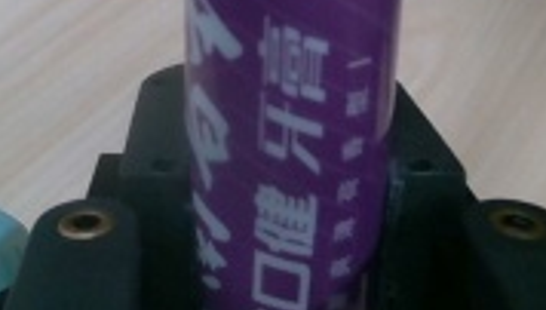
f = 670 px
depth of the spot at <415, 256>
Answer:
Depth: 83 mm.
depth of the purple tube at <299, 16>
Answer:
Depth: 64 mm.
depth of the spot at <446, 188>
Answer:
Depth: 81 mm.
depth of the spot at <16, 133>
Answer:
Depth: 253 mm.
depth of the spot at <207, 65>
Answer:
Depth: 69 mm.
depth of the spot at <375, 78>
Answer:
Depth: 71 mm.
